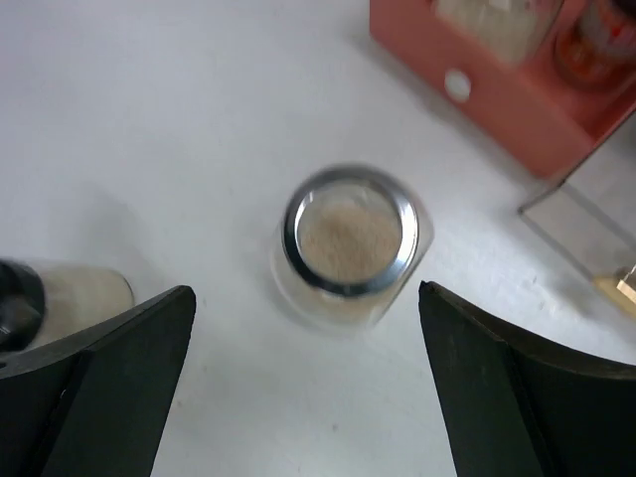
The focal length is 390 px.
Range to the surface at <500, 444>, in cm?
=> 8.3 centimetres.
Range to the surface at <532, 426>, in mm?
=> 70 millimetres.
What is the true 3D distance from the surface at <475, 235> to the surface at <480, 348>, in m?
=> 0.213 metres.
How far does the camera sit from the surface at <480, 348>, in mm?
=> 93 millimetres.
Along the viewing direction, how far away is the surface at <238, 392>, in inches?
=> 11.2 inches.
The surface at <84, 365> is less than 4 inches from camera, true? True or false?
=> True.
